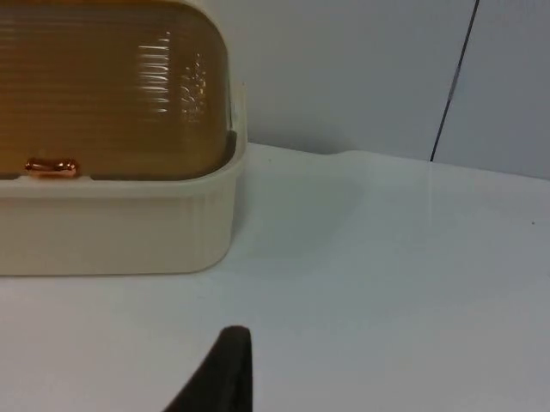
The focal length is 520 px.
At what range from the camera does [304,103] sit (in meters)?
0.766

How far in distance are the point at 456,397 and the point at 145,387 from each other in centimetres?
27.1

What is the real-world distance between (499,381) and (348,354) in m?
0.138

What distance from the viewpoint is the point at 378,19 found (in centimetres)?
66.8

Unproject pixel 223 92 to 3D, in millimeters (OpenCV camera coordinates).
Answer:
(-49, -127, 516)

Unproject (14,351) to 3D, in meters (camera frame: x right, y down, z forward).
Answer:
(-0.233, 0.117, 0.474)

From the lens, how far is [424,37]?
26.33 inches

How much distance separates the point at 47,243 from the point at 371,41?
46.5 cm

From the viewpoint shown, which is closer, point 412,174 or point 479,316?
point 479,316

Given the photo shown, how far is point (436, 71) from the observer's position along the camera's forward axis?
0.693 metres

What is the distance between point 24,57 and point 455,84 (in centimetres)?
51.8

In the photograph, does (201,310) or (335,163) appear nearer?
(201,310)

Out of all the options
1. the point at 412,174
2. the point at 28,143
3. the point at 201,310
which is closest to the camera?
the point at 28,143

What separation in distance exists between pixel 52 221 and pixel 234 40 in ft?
1.239

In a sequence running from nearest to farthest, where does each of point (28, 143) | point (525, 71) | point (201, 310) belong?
1. point (28, 143)
2. point (201, 310)
3. point (525, 71)

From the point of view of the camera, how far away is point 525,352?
0.511 metres

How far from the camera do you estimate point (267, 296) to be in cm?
54.9

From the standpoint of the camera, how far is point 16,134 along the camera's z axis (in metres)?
0.455

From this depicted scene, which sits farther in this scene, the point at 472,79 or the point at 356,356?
the point at 472,79

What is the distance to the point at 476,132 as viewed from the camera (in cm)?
73.8

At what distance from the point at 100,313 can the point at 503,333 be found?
40.0 centimetres

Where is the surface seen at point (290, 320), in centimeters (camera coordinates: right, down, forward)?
(1.7, 10.0, 52.4)

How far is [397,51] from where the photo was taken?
0.688m
